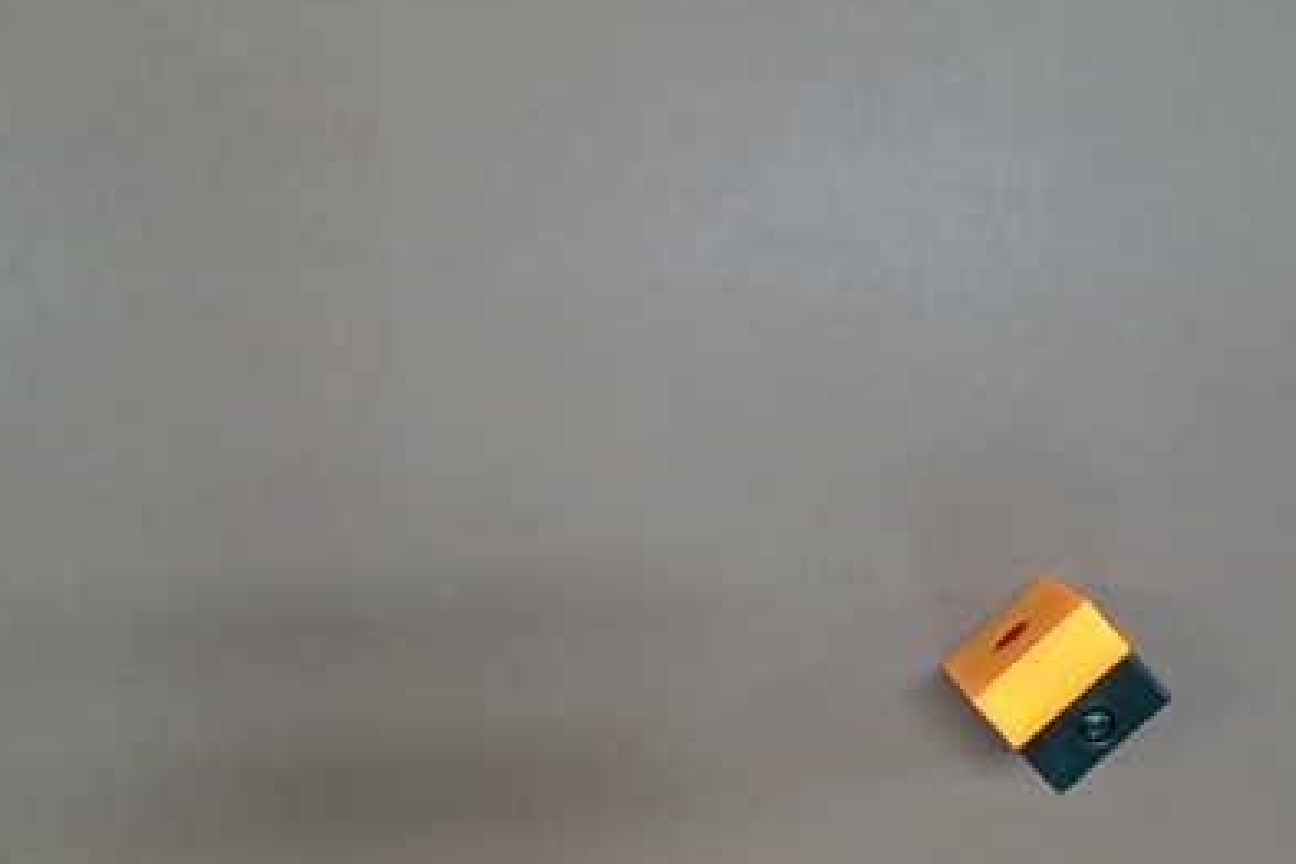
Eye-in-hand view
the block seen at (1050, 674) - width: 9.0 cm
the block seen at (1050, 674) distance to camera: 59.2 cm
